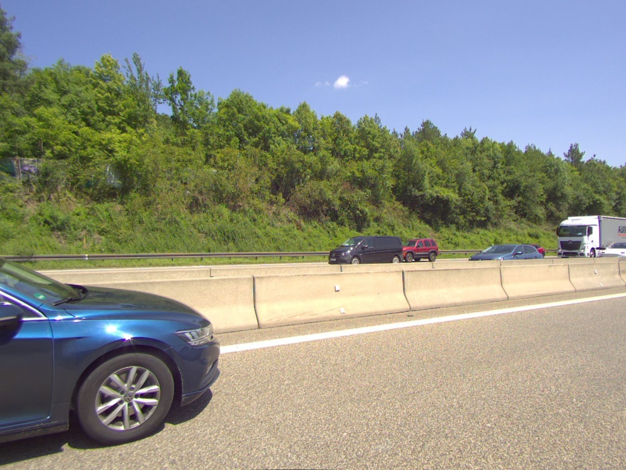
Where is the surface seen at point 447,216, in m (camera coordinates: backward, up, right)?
(-53.42, 2.40, 18.32)

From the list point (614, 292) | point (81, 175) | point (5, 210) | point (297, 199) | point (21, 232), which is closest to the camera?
point (614, 292)

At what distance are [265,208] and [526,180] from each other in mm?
46970

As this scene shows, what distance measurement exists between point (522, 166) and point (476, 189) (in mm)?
17292

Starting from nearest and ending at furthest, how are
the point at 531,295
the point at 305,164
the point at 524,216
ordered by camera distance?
the point at 531,295
the point at 305,164
the point at 524,216

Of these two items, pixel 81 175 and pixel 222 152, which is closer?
pixel 81 175

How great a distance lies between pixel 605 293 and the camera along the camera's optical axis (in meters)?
11.1

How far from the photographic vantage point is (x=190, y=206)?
35.5 metres

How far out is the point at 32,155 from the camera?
2982cm

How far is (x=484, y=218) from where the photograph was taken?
2245 inches

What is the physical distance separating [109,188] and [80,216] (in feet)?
16.0

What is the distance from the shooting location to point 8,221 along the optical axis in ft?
82.6

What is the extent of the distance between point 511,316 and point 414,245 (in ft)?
76.9

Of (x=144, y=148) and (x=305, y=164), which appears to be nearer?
(x=144, y=148)

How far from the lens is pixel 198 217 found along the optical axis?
111 ft

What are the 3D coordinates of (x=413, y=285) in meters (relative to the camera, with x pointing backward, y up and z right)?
(-8.56, -1.07, 2.21)

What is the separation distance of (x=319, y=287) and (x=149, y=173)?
31.4 m

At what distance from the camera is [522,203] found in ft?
210

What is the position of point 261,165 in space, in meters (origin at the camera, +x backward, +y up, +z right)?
(-38.40, 6.72, -5.14)

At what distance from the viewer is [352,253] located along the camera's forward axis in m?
23.1

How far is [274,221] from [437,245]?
613 inches

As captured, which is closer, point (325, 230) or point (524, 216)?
point (325, 230)

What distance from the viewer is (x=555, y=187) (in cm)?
6679
